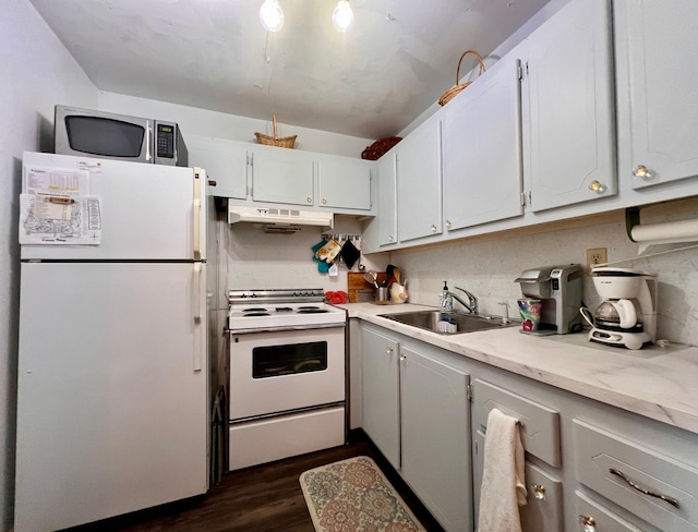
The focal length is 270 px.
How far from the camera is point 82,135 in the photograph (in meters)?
1.41

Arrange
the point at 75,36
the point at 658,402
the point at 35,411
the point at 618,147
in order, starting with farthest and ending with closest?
the point at 75,36, the point at 35,411, the point at 618,147, the point at 658,402

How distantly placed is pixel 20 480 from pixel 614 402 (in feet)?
7.28

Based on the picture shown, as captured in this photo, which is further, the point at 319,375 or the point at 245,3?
the point at 319,375

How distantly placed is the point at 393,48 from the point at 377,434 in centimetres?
238

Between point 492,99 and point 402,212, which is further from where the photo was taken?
point 402,212

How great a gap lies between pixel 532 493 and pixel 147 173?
2.04 metres

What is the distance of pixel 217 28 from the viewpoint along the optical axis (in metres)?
1.47

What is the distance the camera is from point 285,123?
2.45 meters

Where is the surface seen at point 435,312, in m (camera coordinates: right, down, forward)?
(0.62, 0.33, 1.95)

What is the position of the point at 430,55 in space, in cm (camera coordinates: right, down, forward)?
(50, -129, 166)

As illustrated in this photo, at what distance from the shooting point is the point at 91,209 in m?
1.30

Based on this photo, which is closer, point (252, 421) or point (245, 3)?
point (245, 3)

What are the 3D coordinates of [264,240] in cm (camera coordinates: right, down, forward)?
(-75, -23, 239)

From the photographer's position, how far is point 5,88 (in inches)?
47.8

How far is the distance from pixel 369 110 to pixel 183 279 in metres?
1.89

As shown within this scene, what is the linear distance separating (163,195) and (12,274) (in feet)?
2.46

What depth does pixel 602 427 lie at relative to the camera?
0.66m

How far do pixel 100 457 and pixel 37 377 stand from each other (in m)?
0.47

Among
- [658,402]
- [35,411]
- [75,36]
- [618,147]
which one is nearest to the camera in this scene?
[658,402]

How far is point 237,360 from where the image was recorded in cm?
168

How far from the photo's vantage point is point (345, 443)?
75.2 inches

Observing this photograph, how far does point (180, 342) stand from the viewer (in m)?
1.41
